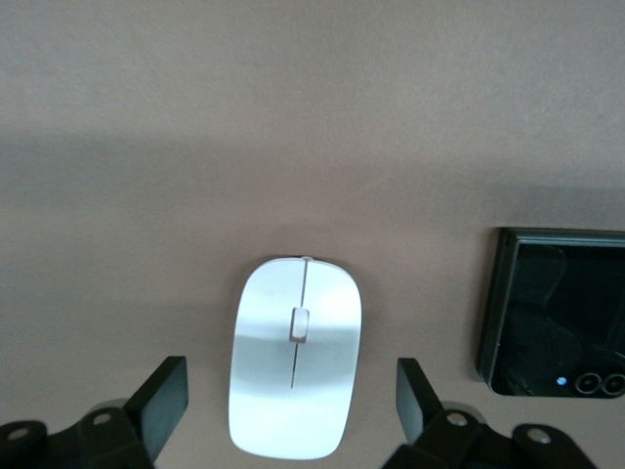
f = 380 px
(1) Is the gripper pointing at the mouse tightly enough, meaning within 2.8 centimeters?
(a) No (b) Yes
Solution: b
